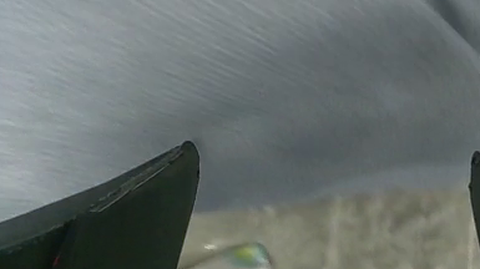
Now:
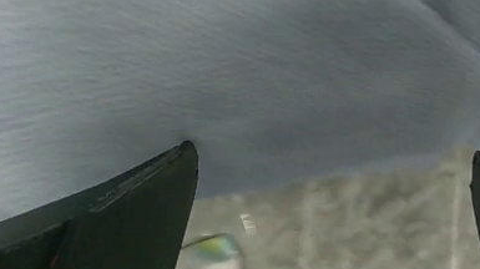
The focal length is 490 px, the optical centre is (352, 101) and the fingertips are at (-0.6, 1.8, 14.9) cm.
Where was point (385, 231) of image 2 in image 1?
[405, 246]
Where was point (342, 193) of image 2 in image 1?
[366, 209]
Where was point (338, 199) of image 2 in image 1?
[363, 214]
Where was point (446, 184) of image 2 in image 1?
[464, 205]
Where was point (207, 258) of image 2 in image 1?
[241, 265]
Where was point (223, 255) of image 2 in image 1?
[255, 263]
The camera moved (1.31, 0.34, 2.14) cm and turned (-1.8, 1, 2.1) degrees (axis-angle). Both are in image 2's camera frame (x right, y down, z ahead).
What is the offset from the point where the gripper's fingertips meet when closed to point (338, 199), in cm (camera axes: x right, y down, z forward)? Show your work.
Same point in image 1: (363, 214)
Lens distortion: small
Corrected for the turn = (363, 214) rotated by (1.8, -1, -2.1) degrees = (358, 198)
Disparity in x = 358 - 338 = 20 px
Pixels from centre = 358 - 352 = 6 px
Depth = (focal length · move right - pixels from centre · move ahead) / disparity = (490 · 1.31 - 6 · 2.14) / 20 = (641.9 - 12.84) / 20 = 629.06 / 20 = 31.5 cm
Right of the camera = (x - centre x) · depth / focal length = (338 - 352) · 31.5 / 490 = -0.9 cm
Down from the camera = (y - centre y) · depth / focal length = (199 - 101) · 31.5 / 490 = 6.3 cm
Offset = (right, down, depth) - fingertips = (-0.9, 6.3, 31.5) - (-0.6, 1.8, 14.9) = (-0.3, 4.5, 16.6) cm
Between the fingers? no
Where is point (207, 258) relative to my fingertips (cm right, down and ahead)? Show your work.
Same point in image 1: (241, 265)
Lens distortion: small
Corrected for the turn = (241, 265) rotated by (1.8, -1, -2.1) degrees = (239, 253)
Disparity in x = 239 - 207 = 32 px
Pixels from centre = 239 - 352 = -113 px
Depth = (focal length · move right - pixels from centre · move ahead) / disparity = (490 · 1.31 - (-113) · 2.14) / 32 = (641.9 - (-241.82)) / 32 = 883.72 / 32 = 27.6 cm
Right of the camera = (x - centre x) · depth / focal length = (207 - 352) · 27.6 / 490 = -8.2 cm
Down from the camera = (y - centre y) · depth / focal length = (258 - 101) · 27.6 / 490 = 8.8 cm
Offset = (right, down, depth) - fingertips = (-8.2, 8.8, 27.6) - (-0.6, 1.8, 14.9) = (-7.6, 7.0, 12.7) cm
Between the fingers? no
